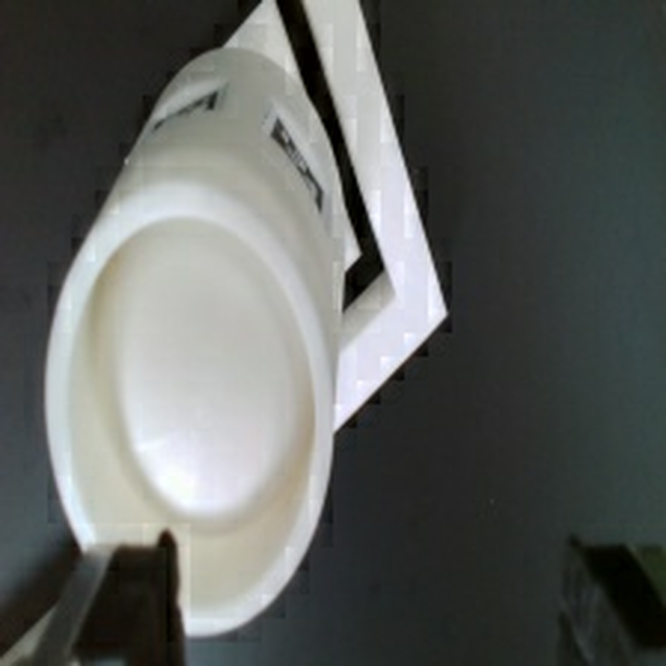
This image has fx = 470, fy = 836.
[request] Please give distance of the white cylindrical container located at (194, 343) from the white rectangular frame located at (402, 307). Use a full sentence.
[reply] The distance from the white cylindrical container located at (194, 343) to the white rectangular frame located at (402, 307) is 0.142 meters.
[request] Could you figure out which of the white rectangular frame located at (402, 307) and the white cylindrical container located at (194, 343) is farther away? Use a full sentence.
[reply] Between the white rectangular frame located at (402, 307) and the white cylindrical container located at (194, 343), the more distant from the lens is the white rectangular frame.
